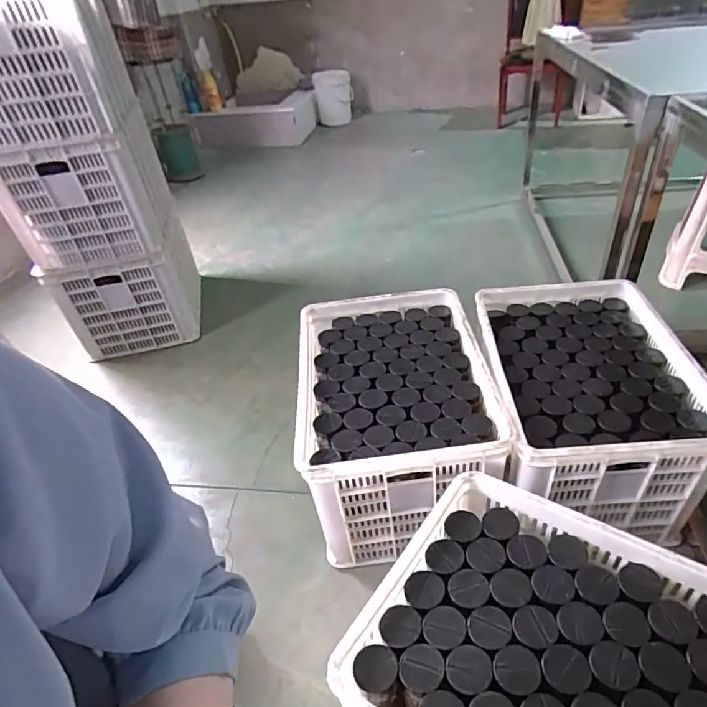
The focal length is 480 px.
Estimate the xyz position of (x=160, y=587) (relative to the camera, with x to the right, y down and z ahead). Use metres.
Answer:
(-0.113, 0.140, 0.279)

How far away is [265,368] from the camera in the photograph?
72.49 inches

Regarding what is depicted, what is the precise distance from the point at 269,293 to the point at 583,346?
4.617 feet

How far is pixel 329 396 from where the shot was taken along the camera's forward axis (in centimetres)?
108.9

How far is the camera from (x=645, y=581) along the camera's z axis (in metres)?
0.66

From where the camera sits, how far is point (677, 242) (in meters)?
1.73

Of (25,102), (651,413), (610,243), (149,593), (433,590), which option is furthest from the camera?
(610,243)

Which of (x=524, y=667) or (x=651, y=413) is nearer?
(x=524, y=667)

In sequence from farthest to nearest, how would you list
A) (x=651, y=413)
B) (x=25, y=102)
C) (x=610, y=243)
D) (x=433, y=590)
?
(x=610, y=243)
(x=25, y=102)
(x=651, y=413)
(x=433, y=590)

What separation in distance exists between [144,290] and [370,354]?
0.95m

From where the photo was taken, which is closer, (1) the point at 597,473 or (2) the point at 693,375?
(1) the point at 597,473

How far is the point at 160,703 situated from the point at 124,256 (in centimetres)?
161.3

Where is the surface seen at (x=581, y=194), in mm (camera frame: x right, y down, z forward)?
(1134, -763, 2405)

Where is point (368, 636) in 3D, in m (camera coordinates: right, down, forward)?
(0.022, 0.415, 0.651)

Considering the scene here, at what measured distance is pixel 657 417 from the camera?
0.90 metres

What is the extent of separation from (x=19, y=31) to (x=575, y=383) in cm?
155.9

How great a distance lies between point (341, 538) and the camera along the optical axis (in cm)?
102.1

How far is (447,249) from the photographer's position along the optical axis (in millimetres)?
2163

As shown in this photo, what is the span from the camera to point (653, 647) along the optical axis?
0.57 meters

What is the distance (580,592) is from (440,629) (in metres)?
0.22

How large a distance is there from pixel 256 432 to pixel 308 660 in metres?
0.71

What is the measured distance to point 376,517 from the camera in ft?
3.15

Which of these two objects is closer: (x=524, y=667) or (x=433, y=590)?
(x=524, y=667)
